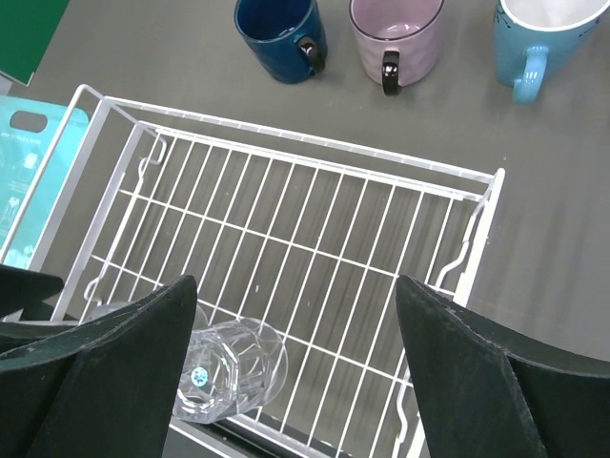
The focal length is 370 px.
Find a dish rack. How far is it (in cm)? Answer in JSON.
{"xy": [295, 229], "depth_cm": 41.7}
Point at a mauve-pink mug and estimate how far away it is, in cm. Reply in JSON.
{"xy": [396, 42], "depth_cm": 34.3}
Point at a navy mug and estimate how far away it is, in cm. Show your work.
Pixel: (261, 23)
Edges: (246, 41), (325, 41)
Size in the image = 325 - 246 = 79 px
Real size ≈ 9.0 cm
Depth = focal length · real size / size in the image = 370 · 9.0 / 79 = 42.2 cm
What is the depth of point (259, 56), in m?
0.422
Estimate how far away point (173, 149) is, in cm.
49.1
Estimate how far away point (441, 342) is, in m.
0.102
